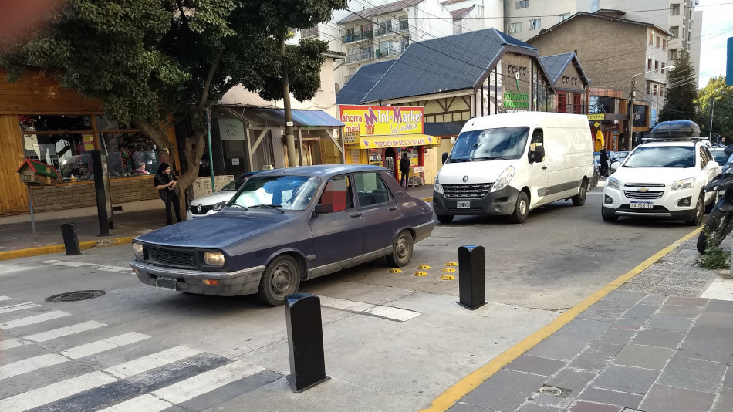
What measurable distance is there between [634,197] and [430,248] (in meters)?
4.60

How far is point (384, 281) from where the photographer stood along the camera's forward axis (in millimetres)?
6965

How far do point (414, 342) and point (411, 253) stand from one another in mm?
3322

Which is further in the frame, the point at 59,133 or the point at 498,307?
the point at 59,133

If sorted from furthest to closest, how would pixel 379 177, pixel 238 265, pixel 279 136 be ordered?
pixel 279 136, pixel 379 177, pixel 238 265

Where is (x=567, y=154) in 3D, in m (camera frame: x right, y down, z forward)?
(5.64, -1.44, 13.65)

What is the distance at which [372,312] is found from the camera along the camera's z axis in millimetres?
5527

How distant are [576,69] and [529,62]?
10049 millimetres

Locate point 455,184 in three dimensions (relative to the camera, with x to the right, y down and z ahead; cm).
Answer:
(210, -50, 1148)

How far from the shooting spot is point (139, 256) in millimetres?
5809

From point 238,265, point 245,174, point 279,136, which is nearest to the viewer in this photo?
point 238,265

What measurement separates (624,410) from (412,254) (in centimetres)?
542

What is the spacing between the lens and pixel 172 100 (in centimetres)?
1285

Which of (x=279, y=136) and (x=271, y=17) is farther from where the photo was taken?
(x=279, y=136)

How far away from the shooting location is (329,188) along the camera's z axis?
658cm

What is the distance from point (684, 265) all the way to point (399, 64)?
33.7 m

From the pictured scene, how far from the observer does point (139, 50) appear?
415 inches

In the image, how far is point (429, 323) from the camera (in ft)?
16.7

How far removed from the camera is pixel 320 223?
6168 millimetres

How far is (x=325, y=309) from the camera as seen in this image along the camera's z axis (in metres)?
5.71

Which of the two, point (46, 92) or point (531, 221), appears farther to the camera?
point (46, 92)

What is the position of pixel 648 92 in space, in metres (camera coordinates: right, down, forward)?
(31.15, -12.48, 53.72)

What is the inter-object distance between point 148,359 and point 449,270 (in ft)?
14.6
